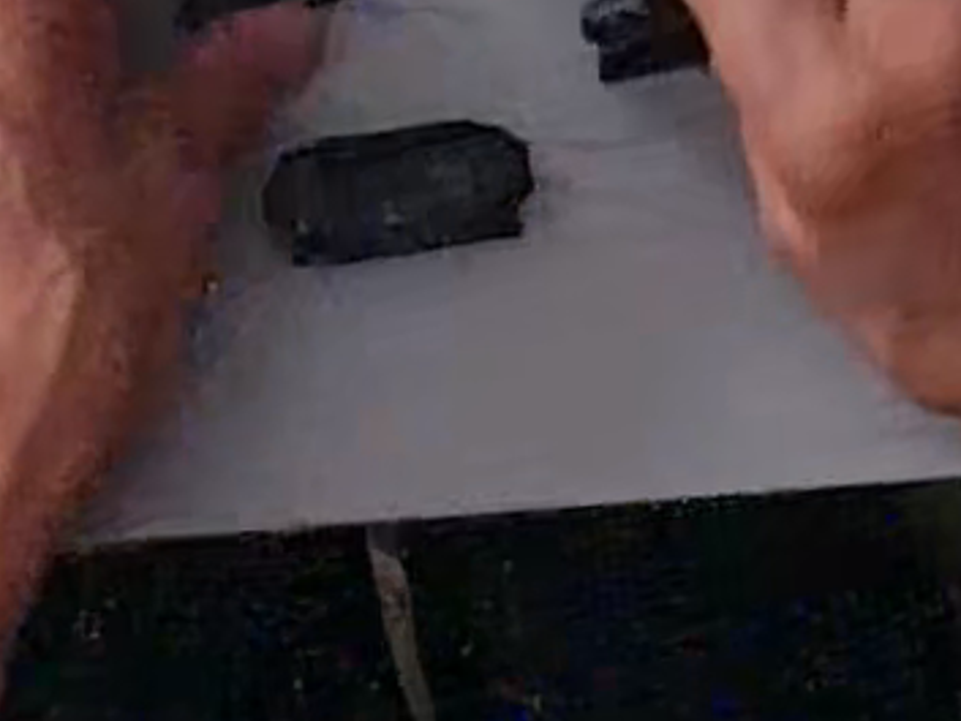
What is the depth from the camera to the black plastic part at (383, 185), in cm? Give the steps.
Opposite edges: (262, 214), (536, 176)
True span across the line of sight: about 5.4 cm
Span in pixels = sqrt((536 - 262)^2 + (214 - 176)^2) = 277 px
Focal length: about 1780 px
Distance = focal length * true span / span in pixels = 1780 * 5.4 / 277 = 34.7 cm
